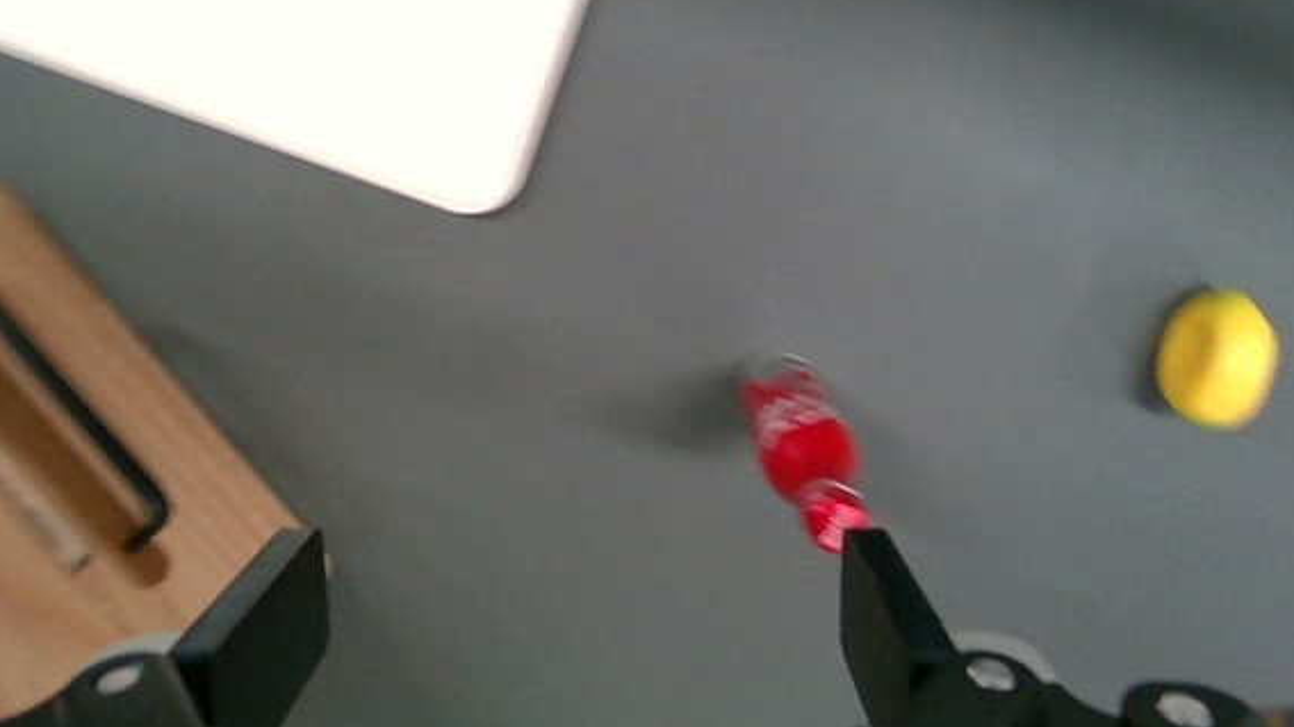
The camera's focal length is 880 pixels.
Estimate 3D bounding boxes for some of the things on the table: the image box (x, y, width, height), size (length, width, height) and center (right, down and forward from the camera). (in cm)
1. yellow lemon: [1155, 289, 123, 139]; [8.2, 4.9, 5.2]; [35.6, -0.7, 56.3] cm

